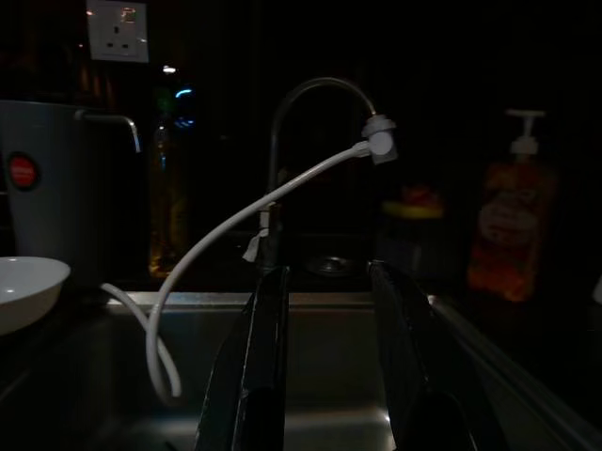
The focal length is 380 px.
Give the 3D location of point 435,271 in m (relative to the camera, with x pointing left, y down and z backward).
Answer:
(-0.221, 0.087, -0.615)

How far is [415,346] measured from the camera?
0.071 m

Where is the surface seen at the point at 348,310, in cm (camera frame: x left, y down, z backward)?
(-7.1, 13.5, -55.2)

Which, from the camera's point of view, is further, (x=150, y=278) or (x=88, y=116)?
(x=150, y=278)

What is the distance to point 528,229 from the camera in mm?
533

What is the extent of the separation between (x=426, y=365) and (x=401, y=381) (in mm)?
10

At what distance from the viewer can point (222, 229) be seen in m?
0.461

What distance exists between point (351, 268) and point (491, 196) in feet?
0.785

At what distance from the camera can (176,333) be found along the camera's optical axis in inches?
20.43

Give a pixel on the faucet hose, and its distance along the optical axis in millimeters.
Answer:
(231, 222), 466 millimeters

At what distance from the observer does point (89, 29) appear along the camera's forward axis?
21.72 inches

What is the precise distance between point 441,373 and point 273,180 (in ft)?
1.708

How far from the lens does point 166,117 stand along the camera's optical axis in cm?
53.9

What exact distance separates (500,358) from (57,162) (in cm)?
57.0

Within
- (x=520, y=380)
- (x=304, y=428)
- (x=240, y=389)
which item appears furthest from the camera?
(x=304, y=428)

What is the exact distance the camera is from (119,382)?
19.72 inches

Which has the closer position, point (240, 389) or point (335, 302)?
point (240, 389)

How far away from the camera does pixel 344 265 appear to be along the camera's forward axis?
0.627m
